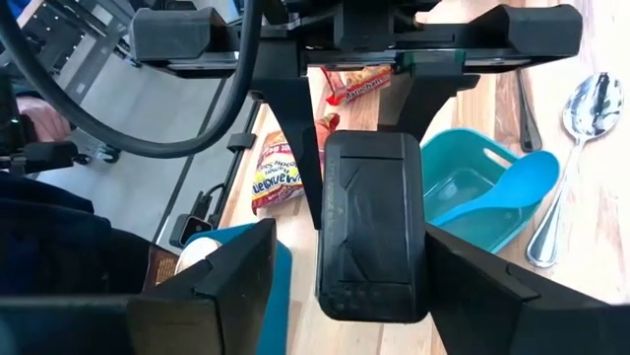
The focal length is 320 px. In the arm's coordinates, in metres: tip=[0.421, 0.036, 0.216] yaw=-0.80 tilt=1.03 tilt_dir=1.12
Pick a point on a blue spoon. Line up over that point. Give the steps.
Blue spoon: at (526, 182)
Where the gripper would land: (455, 323)
Gap right in the image: about 0.078 m
Gap up in the image: about 0.080 m
Image right, in the arm's axes = (cos(yaw), sin(yaw)) = (cos(-0.80), sin(-0.80)) = (0.697, -0.717)
Image up, in the arm's axes = (-sin(yaw), cos(yaw)) = (0.717, 0.697)
Move = gap right * image right + gap up * image up = 0.078 * (0.697, -0.717) + 0.080 * (0.717, 0.697) = (0.112, 0.000) m
New position = tip + move = (0.421, 0.036) + (0.112, 0.000) = (0.533, 0.036) m
Length of the move = sqrt(0.112^2 + 0.000^2) = 0.112 m
Lined up before the move (within 0.02 m)? 0.112 >= 0.02, so no
